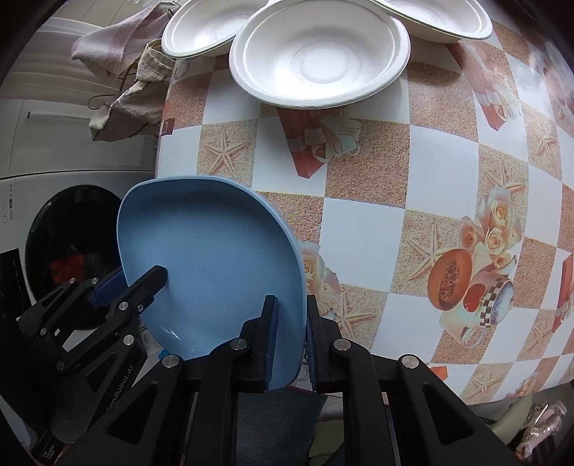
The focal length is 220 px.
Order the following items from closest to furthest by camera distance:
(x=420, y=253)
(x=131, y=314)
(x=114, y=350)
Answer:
(x=114, y=350), (x=131, y=314), (x=420, y=253)

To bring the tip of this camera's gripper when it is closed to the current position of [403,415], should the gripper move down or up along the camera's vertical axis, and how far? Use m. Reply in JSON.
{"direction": "down", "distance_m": 0.019}

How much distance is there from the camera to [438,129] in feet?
0.435

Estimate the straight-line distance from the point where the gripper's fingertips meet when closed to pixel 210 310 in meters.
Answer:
0.075

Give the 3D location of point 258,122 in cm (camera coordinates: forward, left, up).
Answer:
(18.2, 2.7, 11.3)

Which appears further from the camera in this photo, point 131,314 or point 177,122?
point 177,122

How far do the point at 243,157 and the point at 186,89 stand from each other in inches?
5.28

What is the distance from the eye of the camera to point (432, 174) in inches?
5.64

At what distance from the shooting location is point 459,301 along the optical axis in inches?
5.94

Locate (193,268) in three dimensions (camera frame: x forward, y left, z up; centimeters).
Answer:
(16.4, 7.5, -1.9)

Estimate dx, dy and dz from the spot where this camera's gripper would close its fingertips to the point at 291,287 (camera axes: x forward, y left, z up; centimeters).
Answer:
(0.1, -0.1, 1.1)

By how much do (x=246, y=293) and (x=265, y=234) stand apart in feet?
0.150

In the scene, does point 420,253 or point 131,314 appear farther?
point 420,253

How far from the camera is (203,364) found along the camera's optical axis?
2.78 inches

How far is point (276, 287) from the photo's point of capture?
13.8 centimetres

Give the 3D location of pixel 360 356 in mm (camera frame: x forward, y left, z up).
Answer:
(70, -26, -40)

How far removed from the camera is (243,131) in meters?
0.189

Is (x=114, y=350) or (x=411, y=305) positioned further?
(x=411, y=305)

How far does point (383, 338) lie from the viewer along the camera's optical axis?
0.589 ft

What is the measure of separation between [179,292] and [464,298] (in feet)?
0.835

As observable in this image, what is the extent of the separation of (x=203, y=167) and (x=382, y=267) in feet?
0.647

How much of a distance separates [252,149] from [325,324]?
16.4 centimetres

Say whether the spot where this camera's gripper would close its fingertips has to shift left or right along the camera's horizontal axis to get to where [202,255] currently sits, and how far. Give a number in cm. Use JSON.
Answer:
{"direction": "left", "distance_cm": 6.5}

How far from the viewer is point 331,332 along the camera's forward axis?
8.9 centimetres

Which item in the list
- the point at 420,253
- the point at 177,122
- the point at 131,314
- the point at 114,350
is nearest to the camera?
the point at 114,350

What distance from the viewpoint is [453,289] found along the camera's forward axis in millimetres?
152

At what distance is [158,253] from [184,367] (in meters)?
0.133
